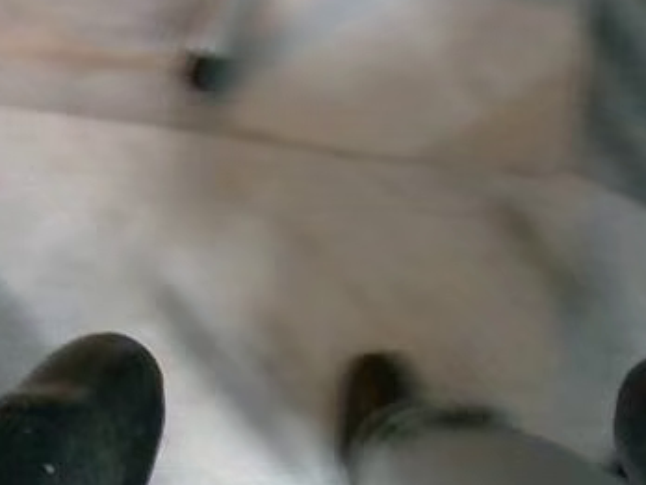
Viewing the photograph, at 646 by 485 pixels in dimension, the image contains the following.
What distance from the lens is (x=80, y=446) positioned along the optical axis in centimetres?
7.1

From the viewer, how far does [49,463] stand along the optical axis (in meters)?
0.07

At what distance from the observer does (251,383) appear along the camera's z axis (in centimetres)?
61.6

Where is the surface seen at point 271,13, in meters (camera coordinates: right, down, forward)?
(-0.042, -0.192, 0.663)

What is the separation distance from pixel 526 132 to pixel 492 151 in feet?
0.12

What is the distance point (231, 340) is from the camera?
0.62 metres

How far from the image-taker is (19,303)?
619 millimetres

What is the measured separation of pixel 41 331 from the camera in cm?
61.7

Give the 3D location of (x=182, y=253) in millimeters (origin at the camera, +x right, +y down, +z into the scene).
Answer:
(-115, 10, 632)

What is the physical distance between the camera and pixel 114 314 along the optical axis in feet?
2.04

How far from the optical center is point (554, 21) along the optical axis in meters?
0.73

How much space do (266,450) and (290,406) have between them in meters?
0.04

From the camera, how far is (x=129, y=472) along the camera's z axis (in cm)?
8.4

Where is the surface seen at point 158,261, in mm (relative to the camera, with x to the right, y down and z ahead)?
(-134, 16, 630)

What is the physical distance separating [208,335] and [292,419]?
0.318 ft
